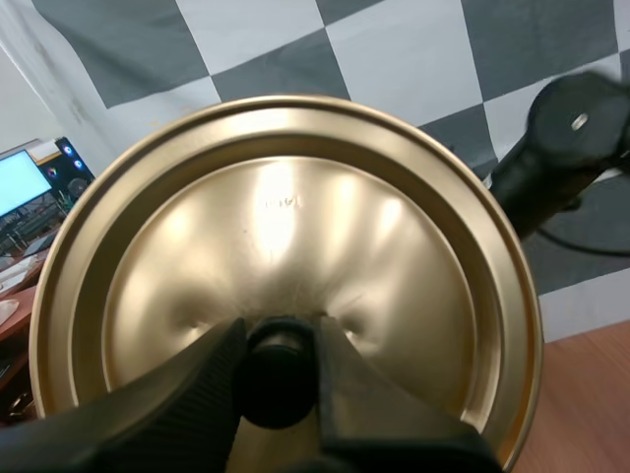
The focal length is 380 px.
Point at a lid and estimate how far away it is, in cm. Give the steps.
Location: (305, 206)
Endpoints: (55, 241), (535, 294)
Size in the image = √((535 − 55)² + (294 − 241)²) = 483 px
Physical size ≈ 18.1 cm
Distance from the camera = focal length × physical size ÷ size in the image = 380 × 18.1 ÷ 483 = 14.2 cm
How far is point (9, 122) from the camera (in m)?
3.543
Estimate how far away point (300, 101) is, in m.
0.147
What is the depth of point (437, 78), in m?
0.484
